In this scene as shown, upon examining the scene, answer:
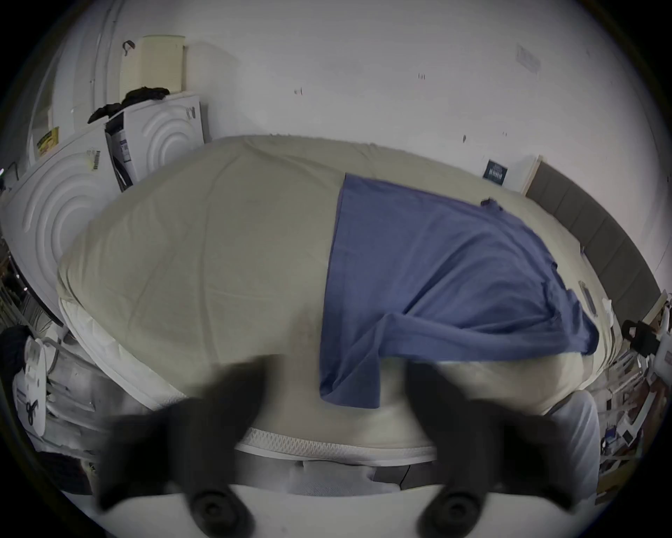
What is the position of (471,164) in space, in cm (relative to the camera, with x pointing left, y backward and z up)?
(-85.4, -95.1, 66.4)

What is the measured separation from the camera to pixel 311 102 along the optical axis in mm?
835

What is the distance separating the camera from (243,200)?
0.296 metres

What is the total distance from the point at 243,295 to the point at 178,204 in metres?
0.256

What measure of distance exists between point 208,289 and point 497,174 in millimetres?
1574

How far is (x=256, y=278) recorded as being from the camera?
20.2 centimetres

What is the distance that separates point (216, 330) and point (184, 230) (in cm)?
17.6

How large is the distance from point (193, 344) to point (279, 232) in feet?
0.562

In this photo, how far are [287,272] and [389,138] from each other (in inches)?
43.61

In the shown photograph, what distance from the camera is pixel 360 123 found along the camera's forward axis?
907 mm

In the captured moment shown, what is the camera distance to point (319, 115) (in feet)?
2.919

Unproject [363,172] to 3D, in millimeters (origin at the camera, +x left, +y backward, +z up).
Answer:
(-63, -429, 229)

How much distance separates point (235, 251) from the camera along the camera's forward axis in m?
0.222

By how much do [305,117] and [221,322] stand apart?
46.24 inches

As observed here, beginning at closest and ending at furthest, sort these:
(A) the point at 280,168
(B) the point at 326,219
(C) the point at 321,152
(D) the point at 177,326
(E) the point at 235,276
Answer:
(D) the point at 177,326 → (E) the point at 235,276 → (B) the point at 326,219 → (A) the point at 280,168 → (C) the point at 321,152

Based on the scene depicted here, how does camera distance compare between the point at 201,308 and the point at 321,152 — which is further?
the point at 321,152

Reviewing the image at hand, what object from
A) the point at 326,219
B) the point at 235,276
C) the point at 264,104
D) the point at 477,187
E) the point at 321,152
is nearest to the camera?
the point at 235,276

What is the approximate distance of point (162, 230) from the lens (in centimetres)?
22.6

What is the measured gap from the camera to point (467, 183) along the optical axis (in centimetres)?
58.5

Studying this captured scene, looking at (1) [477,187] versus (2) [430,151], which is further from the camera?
(2) [430,151]

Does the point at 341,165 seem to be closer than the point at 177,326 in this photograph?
No

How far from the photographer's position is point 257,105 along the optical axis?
846 mm

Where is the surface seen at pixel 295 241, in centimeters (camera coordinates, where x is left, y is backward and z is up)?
(5.1, -24.6, 3.5)
